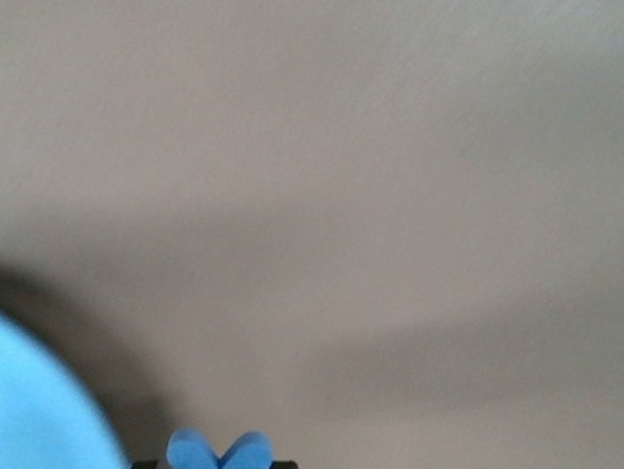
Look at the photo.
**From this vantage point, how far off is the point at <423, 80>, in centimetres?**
Approximately 21.1 centimetres.

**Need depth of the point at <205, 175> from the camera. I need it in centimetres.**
Somewhere near 21.5 centimetres.

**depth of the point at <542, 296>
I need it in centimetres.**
Its depth is about 22.4 centimetres.

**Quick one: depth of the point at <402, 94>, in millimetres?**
212 millimetres, roughly.

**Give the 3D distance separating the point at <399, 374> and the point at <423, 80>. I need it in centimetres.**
approx 10.4 centimetres

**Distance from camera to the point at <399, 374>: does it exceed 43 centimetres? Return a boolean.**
False

